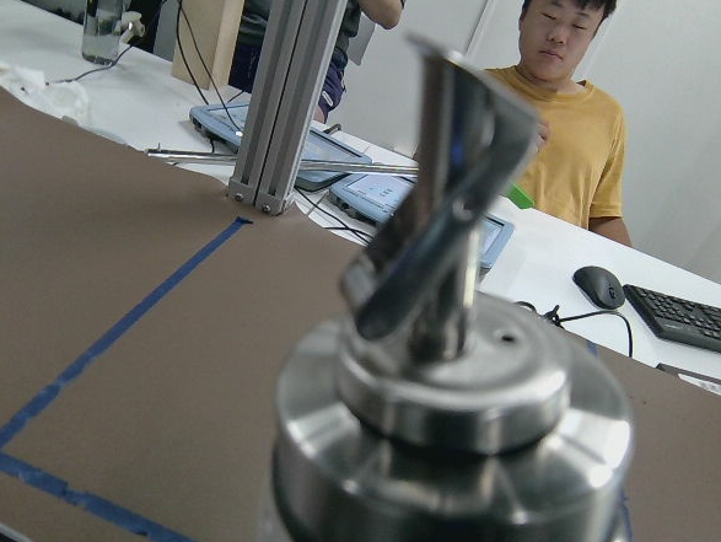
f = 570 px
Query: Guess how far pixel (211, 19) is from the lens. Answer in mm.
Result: 1166
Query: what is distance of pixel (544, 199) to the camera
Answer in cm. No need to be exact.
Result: 135
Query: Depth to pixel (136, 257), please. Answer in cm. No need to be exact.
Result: 49
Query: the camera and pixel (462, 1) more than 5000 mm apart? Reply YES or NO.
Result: NO.
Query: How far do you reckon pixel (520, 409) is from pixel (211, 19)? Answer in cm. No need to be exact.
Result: 121
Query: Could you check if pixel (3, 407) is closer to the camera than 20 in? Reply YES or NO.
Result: YES.
